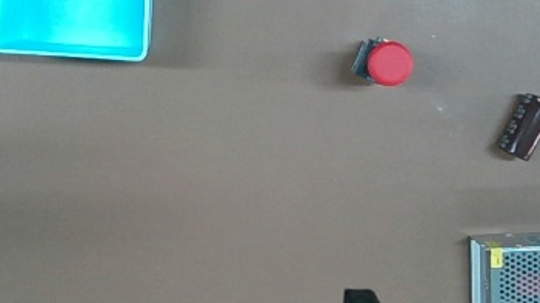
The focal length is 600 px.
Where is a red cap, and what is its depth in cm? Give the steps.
Pixel: (390, 59)
Endpoints: (366, 63), (413, 63)
Size in the image = 413 - 366 = 47 px
Physical size ≈ 4.0 cm
Distance from the camera = focal length * physical size / size in the image = 600 * 4.0 / 47 = 51.1 cm
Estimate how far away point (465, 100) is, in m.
0.59
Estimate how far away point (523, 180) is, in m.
0.59
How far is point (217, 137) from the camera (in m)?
0.60
